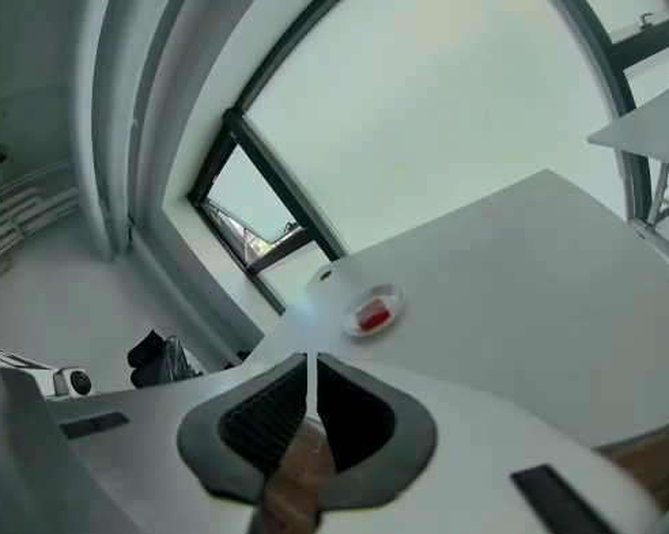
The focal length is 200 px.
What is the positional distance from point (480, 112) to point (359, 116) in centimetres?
42.3

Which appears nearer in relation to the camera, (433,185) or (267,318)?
(433,185)

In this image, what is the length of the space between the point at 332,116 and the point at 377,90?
18.1cm

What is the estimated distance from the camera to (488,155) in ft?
1.893

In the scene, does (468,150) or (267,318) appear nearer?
(468,150)

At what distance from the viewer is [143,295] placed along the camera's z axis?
72.52 inches

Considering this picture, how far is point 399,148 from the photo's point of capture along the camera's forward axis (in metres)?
0.633

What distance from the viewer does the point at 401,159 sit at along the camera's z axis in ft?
2.127

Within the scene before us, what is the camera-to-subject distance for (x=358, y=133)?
0.634 metres

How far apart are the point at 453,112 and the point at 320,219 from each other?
665 mm

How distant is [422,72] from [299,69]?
434 mm

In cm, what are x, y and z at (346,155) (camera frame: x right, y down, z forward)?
(4.9, -39.9, 67.8)

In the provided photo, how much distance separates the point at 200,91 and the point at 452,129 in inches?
39.02

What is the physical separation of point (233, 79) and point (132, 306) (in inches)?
102.13

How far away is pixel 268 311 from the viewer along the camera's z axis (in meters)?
1.976

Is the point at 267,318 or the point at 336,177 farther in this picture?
the point at 267,318

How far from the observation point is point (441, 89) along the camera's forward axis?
511mm

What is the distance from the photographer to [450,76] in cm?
48.3

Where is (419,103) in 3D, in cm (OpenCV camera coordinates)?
(30.1, -53.4, 55.0)

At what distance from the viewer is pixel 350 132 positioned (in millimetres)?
636

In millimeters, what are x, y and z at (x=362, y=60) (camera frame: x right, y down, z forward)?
(120, -699, 509)
